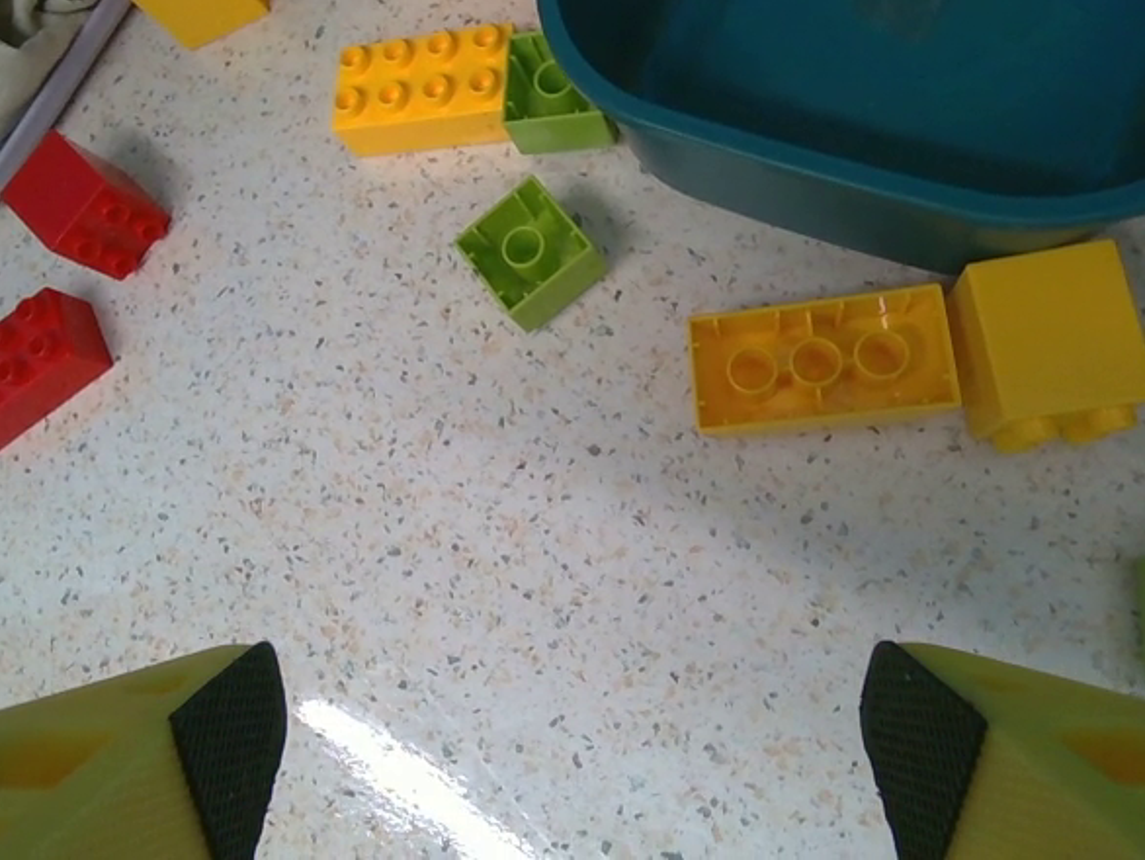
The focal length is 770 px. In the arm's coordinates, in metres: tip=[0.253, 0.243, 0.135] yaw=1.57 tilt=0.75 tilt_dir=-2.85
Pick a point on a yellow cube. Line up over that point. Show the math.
Yellow cube: pixel (1052, 339)
Going straight down, the gripper lands at: (689, 632)
Error right in the picture ≈ 0.089 m
Error up in the picture ≈ 0.065 m
Picture right, in the arm's axes = (cos(yaw), sin(yaw)) = (cos(1.57), sin(1.57)) = (0.001, 1.000)
Picture up, in the arm's axes = (-sin(yaw), cos(yaw)) = (-1.000, 0.001)
Move = error right * picture right + error up * picture up = 0.089 * (0.001, 1.000) + 0.065 * (-1.000, 0.001) = (-0.065, 0.089) m
Target = tip + move = (0.253, 0.243) + (-0.065, 0.089) = (0.188, 0.332) m
Distance to move = sqrt((-0.065)^2 + 0.089^2) = 0.110 m
Already lined up (within 0.02 m)? 0.110 >= 0.02, so no
